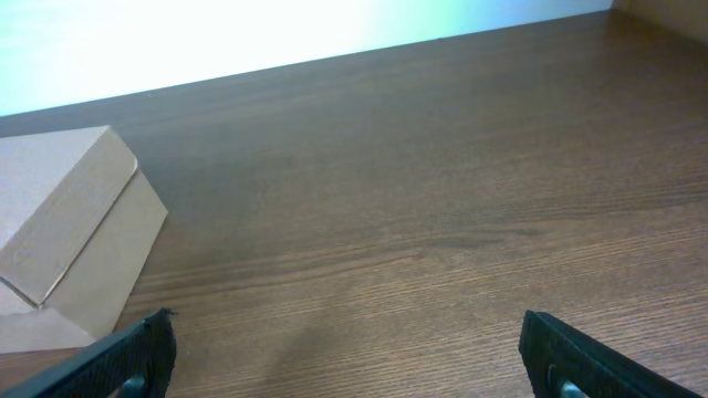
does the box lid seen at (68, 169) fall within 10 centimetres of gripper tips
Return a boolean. false
